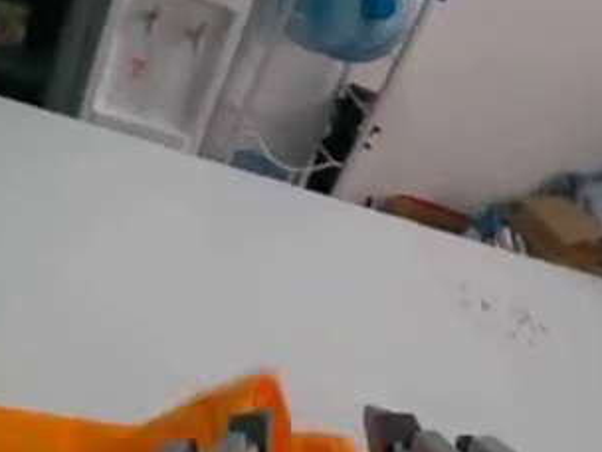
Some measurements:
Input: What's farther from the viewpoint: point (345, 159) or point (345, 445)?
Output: point (345, 159)
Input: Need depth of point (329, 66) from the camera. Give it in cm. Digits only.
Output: 202.7
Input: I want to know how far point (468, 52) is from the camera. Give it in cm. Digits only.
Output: 214.7
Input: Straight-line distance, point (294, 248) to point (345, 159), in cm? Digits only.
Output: 129.5
